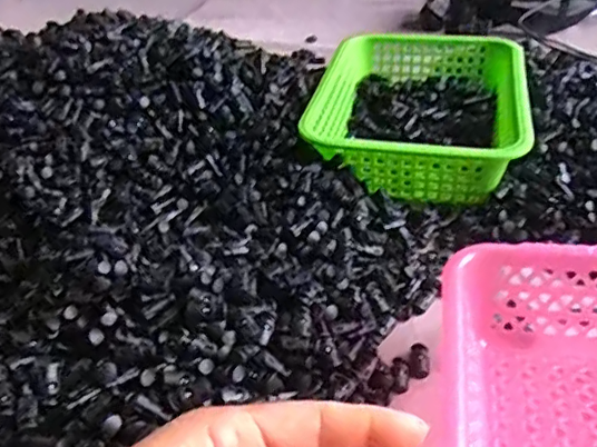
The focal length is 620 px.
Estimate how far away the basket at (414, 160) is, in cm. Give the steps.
Edges: (297, 125), (532, 123)
True size ≈ 27.0 cm
Apparent size = √((532 - 297)² + (125 - 123)²) = 235 px
Depth = focal length · true size / apparent size = 620 · 27.0 / 235 = 71.2 cm
